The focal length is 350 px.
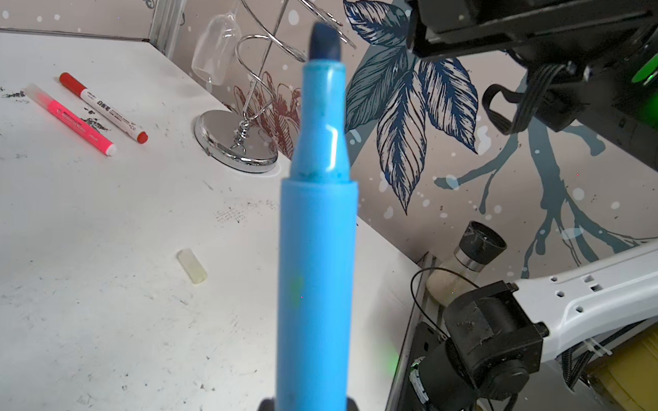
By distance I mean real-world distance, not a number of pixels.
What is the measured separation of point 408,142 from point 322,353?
2.024 feet

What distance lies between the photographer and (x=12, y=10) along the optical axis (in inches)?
20.18

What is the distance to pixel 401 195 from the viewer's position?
0.685m

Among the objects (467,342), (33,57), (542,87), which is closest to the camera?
(542,87)

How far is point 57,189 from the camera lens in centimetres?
34.5

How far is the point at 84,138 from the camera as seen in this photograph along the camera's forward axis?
41.5 cm

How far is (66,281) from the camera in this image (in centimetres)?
28.6

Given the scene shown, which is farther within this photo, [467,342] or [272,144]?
[272,144]

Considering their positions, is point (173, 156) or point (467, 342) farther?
point (173, 156)

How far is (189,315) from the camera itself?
326 millimetres

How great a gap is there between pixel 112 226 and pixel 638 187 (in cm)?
71.4

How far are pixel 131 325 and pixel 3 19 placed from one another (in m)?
0.541

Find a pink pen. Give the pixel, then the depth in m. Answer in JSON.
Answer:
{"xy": [75, 119], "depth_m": 0.414}

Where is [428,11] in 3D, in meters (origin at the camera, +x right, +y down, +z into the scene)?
(0.035, -0.065, 0.129)

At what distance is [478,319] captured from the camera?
0.352 m

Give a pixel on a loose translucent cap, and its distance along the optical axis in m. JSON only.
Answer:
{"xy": [192, 265], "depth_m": 0.365}

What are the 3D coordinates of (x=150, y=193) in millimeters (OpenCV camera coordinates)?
(-220, -13, 412)

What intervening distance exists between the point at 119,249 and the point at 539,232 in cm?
63.4

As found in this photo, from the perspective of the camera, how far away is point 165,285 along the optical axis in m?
0.335
